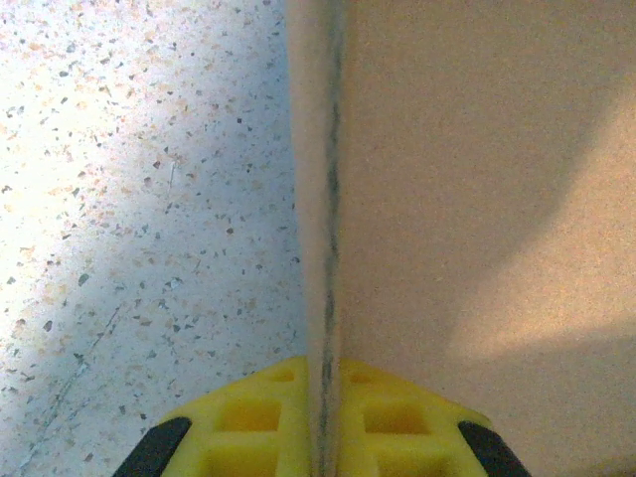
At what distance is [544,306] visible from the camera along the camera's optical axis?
0.411 ft

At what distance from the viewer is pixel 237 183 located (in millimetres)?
150

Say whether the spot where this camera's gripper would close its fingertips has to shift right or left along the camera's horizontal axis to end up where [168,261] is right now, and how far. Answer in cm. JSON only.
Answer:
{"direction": "left", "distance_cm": 5.6}

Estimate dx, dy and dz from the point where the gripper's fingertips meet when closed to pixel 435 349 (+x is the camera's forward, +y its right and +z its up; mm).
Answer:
(31, 37, -2)

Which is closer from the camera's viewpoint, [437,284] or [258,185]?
[437,284]

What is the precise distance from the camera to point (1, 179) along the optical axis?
5.49 inches

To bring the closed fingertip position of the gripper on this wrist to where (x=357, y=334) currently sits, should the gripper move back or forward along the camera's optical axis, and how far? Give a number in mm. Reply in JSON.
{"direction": "forward", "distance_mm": 32}

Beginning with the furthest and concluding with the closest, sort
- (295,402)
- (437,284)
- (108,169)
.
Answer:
(108,169)
(437,284)
(295,402)

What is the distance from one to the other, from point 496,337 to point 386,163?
6.7cm

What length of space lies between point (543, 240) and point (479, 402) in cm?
5.7

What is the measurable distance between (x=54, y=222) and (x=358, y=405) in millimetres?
130

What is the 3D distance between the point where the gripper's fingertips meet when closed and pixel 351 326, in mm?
34

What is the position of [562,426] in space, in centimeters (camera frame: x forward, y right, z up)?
(12.6, 8.1, -6.2)

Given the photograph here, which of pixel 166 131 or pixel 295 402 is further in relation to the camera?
pixel 166 131

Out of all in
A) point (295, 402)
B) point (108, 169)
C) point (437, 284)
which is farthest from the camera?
point (108, 169)

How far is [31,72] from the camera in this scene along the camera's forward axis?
149 mm

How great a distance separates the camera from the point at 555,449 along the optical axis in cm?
12.6

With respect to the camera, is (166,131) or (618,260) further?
(166,131)

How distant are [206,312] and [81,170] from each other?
2.80 inches

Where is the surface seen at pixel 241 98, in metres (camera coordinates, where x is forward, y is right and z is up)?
(0.158, -0.031, 0.057)

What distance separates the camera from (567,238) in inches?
4.98

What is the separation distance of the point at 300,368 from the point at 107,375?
0.282 ft

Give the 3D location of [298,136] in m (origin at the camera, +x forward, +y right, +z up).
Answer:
(0.151, -0.008, 0.040)

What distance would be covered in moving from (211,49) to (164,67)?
0.067 feet

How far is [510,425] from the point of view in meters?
0.127

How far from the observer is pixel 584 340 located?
125 millimetres

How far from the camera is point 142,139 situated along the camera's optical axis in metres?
0.149
